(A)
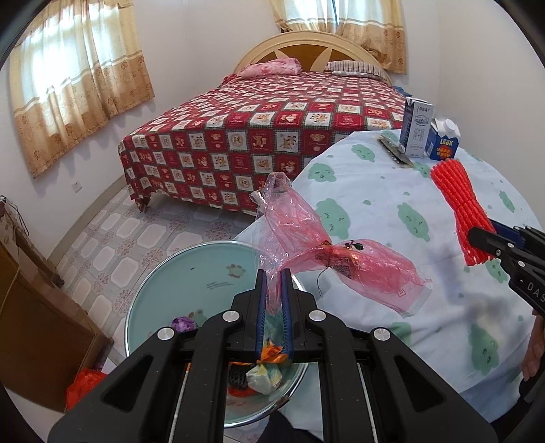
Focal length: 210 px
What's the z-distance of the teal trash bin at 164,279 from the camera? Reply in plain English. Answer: 25.0cm from the camera.
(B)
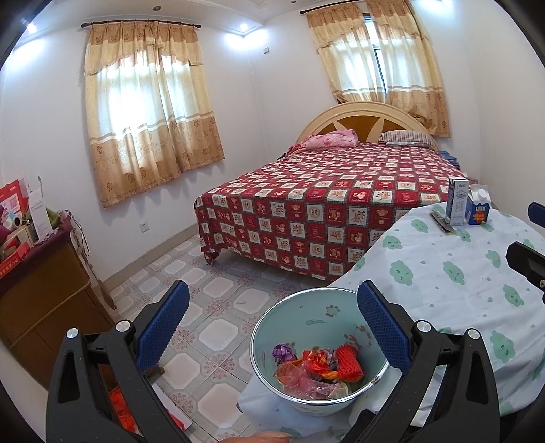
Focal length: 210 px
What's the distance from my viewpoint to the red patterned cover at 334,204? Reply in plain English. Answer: Close to 83.1cm.
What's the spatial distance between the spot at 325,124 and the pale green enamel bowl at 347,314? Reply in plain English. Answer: They're about 268.1cm apart.
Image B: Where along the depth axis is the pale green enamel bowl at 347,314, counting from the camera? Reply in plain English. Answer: Somewhere near 36.0cm.
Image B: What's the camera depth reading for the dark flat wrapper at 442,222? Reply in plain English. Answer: It's 42.2cm away.
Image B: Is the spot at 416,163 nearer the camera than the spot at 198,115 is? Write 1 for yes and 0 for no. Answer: 1
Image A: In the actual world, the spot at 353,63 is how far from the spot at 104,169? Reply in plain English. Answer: Somewhere around 264.5cm.
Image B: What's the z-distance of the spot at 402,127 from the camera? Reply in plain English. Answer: Its depth is about 197.3cm.
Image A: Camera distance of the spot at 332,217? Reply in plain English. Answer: 25.7cm, roughly.
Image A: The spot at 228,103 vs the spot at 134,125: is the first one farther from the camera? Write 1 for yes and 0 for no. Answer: 0
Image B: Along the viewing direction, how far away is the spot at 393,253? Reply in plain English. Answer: Looks like 38.9cm.
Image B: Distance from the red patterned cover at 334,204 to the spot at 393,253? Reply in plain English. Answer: Just about 46.4cm.
